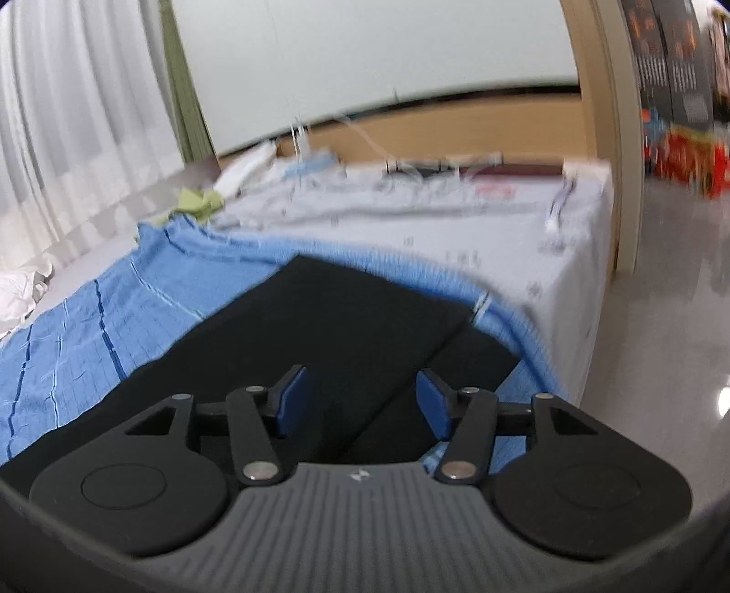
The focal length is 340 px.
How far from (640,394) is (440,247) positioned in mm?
706

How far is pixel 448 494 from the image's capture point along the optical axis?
4.9 centimetres

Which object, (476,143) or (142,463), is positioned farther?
(476,143)

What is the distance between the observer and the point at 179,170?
150.3cm

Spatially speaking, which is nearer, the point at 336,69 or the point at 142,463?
the point at 142,463

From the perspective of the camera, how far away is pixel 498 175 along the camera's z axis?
46.3 centimetres

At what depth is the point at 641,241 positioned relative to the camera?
3.477 feet

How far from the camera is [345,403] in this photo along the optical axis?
17.5cm

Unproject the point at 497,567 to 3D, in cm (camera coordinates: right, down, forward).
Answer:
(1.9, 3.8, 3.3)

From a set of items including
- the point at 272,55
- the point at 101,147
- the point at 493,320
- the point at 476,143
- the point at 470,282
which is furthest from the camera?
the point at 101,147

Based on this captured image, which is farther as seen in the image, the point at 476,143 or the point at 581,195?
the point at 476,143

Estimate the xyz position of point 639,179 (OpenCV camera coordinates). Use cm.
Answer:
(85.7, -34.2, 74.8)

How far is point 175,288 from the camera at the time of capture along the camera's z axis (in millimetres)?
421

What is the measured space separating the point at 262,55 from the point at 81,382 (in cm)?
100.8

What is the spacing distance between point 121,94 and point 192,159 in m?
0.552

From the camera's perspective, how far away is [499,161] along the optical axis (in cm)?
50.1

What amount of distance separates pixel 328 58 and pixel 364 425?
2.752ft

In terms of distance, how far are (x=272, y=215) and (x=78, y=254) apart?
4.755 ft

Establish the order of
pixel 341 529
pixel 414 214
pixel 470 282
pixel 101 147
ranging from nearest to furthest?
pixel 341 529
pixel 470 282
pixel 414 214
pixel 101 147

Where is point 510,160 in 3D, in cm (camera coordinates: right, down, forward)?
(25.3, -22.2, 51.1)

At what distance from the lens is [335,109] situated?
0.785 meters

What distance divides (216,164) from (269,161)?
817mm

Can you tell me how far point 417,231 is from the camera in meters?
0.369
